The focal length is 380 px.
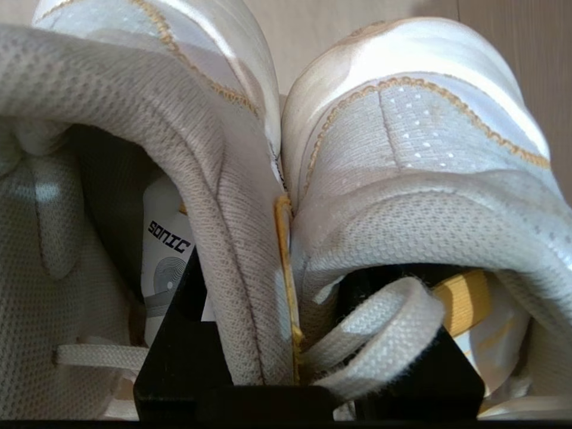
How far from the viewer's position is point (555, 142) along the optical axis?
379 mm

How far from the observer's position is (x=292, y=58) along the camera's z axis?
366mm

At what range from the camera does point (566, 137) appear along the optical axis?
14.93 inches

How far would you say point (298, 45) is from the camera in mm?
366

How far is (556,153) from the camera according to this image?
379mm

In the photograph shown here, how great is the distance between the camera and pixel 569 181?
0.381 m

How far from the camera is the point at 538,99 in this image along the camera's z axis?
0.377 meters
